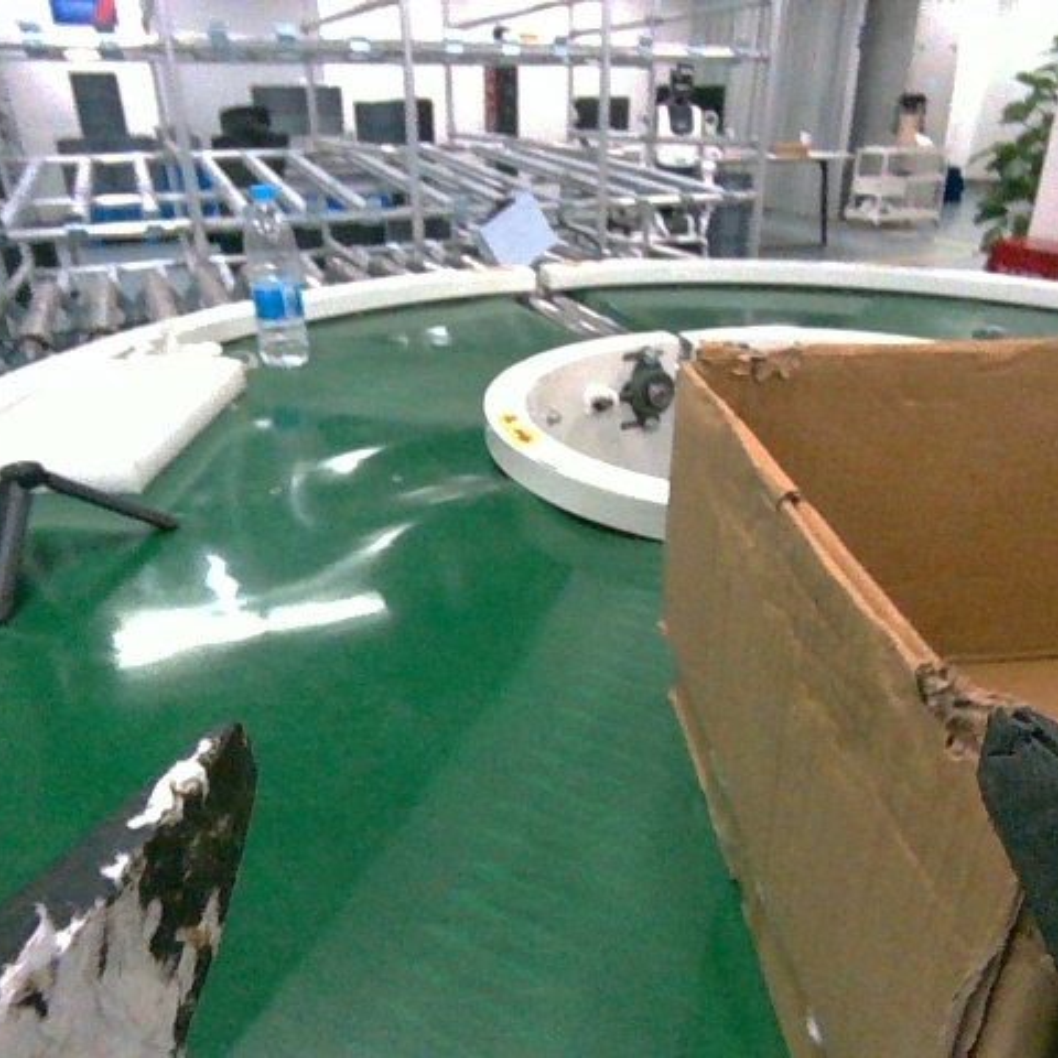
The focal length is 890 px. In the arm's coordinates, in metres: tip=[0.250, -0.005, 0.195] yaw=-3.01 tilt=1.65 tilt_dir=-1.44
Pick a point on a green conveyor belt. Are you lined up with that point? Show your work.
Green conveyor belt: pixel (375, 726)
Spot straight below the gripper: below the image
Error right in the image ~ -0.108 m
Error up in the image ~ 0.332 m
Image right, in the arm's axes = (cos(yaw), sin(yaw)) = (cos(-3.01), sin(-3.01)) = (-0.991, -0.131)
Image up, in the arm's axes = (-sin(yaw), cos(yaw)) = (0.131, -0.991)
Move = error right * image right + error up * image up = -0.108 * (-0.991, -0.131) + 0.332 * (0.131, -0.991) = (0.151, -0.315) m
Target = tip + move = (0.250, -0.005) + (0.151, -0.315) = (0.401, -0.320) m
Length of the move = sqrt(0.151**2 + (-0.315)**2) = 0.349 m
Lined up (within 0.02 m)? 0.349 >= 0.02, so no
